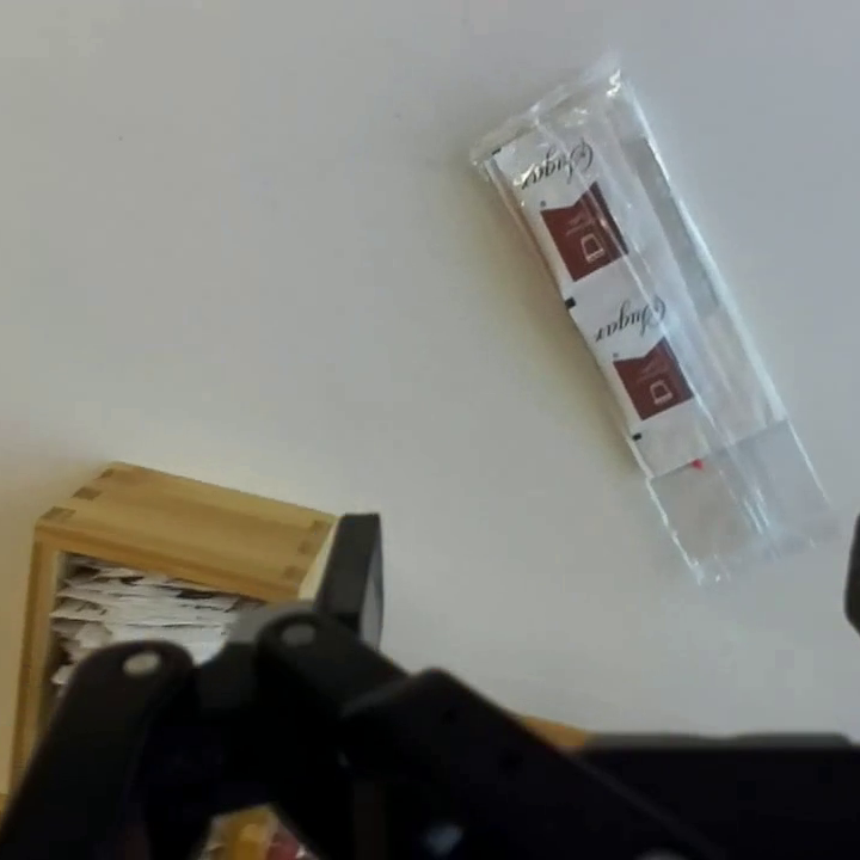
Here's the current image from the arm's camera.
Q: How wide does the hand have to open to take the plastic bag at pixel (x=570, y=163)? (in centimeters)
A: Around 5.1 centimeters.
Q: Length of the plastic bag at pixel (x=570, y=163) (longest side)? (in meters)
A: Around 0.188 meters.
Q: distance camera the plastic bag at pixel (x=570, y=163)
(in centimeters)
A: Around 29.5 centimeters.
